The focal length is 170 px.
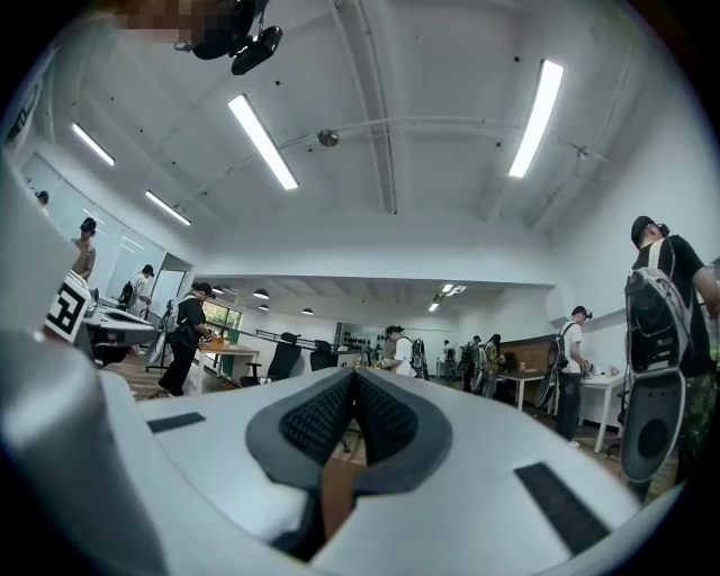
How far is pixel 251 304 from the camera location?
5601mm

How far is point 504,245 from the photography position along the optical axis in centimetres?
213.0

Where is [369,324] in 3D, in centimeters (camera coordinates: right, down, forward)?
(40.8, 132.3, 549.1)

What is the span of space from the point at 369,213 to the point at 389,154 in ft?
3.848

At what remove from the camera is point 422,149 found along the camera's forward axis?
1761 millimetres

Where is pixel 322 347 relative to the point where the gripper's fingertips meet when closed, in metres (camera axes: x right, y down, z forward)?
(-0.416, 0.709, 1.866)

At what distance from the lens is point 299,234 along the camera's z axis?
125.52 inches

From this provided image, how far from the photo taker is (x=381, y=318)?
18.006ft

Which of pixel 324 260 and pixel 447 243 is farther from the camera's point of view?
pixel 324 260

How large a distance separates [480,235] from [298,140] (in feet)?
9.237

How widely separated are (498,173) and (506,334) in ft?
11.737

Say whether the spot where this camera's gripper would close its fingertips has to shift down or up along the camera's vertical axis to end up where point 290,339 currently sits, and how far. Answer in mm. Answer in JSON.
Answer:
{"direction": "down", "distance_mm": 740}

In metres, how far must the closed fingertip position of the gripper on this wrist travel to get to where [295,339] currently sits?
2.460

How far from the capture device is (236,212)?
140.11 inches

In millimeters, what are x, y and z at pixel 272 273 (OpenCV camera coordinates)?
(-1599, -200, 3027)

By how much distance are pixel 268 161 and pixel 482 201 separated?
3.091 meters

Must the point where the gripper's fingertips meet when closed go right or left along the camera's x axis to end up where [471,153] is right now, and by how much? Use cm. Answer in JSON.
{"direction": "right", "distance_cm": 147.6}

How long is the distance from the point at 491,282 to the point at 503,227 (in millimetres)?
1048

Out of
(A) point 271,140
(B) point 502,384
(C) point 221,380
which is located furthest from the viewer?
(B) point 502,384

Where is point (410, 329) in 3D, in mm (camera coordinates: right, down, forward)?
(1707, 1442, 5248)

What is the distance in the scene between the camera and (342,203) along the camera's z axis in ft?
9.975

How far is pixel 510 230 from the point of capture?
2.175 meters

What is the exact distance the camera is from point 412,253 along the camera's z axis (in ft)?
8.150

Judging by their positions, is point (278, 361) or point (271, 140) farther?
point (278, 361)

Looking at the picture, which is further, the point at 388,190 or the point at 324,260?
the point at 324,260

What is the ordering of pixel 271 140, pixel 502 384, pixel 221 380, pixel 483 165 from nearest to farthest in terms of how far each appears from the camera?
pixel 271 140 < pixel 483 165 < pixel 221 380 < pixel 502 384

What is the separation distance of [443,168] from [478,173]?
51.7 cm
